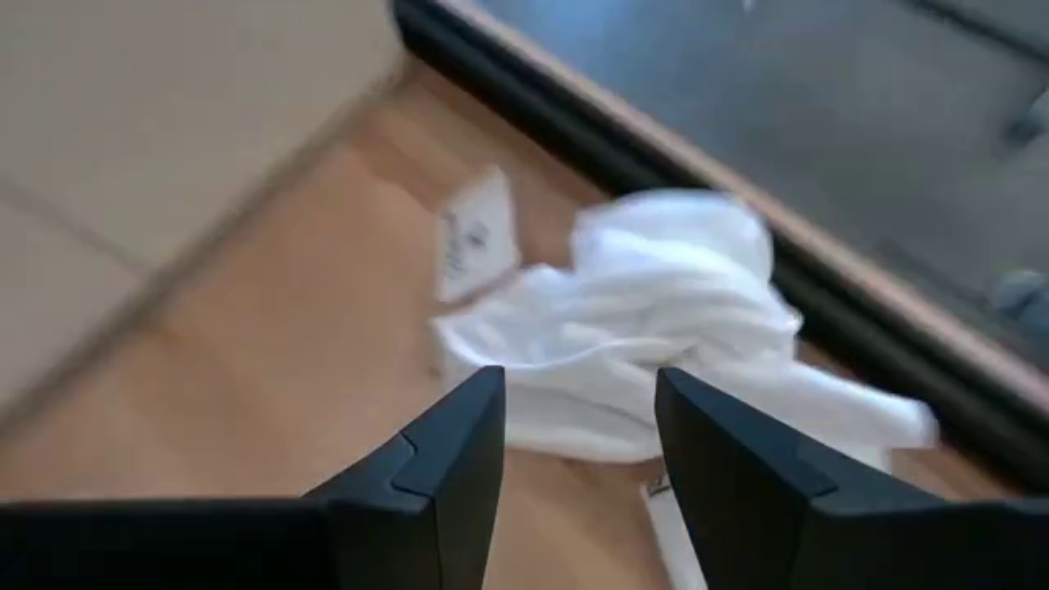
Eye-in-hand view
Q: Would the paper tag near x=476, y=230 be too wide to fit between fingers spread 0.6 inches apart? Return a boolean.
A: True
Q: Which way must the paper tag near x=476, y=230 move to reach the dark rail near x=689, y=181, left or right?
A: Right
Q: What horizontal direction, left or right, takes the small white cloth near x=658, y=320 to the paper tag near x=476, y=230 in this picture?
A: Left
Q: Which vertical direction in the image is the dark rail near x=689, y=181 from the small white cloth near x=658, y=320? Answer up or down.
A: Up
